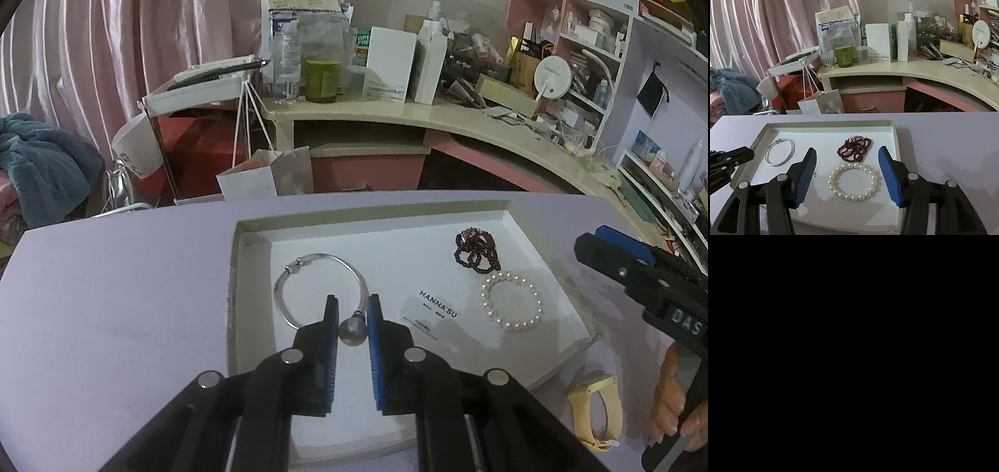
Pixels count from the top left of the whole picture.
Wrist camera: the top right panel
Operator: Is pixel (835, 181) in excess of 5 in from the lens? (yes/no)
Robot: yes
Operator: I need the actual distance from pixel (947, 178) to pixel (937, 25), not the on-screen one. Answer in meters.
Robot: The distance from pixel (947, 178) to pixel (937, 25) is 0.857 m.
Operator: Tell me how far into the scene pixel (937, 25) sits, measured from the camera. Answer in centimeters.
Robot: The distance between the lens and pixel (937, 25) is 59.3 cm.
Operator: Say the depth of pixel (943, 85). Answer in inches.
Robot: From the lens, pixel (943, 85) is about 19.1 in away.
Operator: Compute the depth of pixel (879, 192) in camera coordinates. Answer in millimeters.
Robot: Looking through the camera, pixel (879, 192) is about 176 mm away.
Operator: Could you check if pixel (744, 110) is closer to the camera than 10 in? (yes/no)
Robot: no
